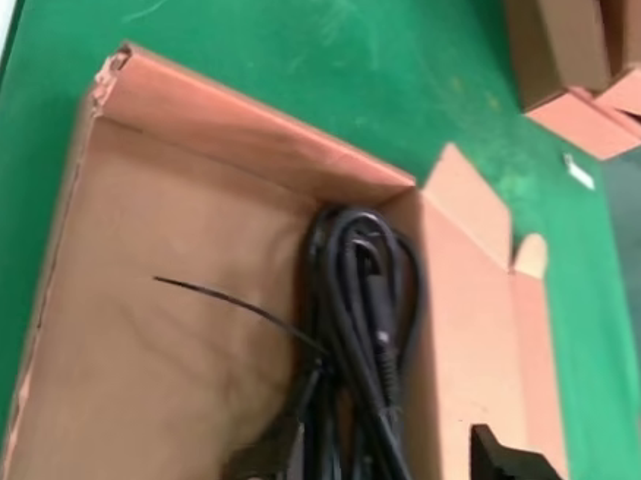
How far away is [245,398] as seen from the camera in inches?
11.07

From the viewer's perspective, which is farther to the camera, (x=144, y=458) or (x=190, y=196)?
(x=190, y=196)

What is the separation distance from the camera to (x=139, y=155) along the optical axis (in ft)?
0.927

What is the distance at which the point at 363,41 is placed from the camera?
1.413 feet

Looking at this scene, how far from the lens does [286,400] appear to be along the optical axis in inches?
11.56

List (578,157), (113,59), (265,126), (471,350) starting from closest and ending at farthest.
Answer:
(113,59)
(265,126)
(471,350)
(578,157)

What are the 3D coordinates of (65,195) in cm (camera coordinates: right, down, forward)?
(-9.7, -1.7, 22.6)

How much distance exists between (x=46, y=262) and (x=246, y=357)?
104mm

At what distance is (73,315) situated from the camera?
0.242 meters

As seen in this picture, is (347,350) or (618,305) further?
(618,305)

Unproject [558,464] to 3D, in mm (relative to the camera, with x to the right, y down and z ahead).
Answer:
(183, 174, 427)

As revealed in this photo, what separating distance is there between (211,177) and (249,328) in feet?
0.265

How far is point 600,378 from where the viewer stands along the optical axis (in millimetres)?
510

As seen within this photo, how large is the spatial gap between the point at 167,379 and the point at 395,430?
0.105 m

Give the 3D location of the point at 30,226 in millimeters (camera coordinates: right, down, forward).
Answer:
(-119, -6, 245)

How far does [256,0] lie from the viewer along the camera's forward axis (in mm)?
370

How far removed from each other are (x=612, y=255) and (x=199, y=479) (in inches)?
20.51

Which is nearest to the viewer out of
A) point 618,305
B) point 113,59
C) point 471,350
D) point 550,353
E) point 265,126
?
point 113,59

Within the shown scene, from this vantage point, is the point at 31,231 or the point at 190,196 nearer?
the point at 31,231

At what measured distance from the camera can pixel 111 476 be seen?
234mm

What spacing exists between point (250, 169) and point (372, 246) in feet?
0.266

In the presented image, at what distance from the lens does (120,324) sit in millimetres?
254

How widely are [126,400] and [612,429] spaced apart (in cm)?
43.5
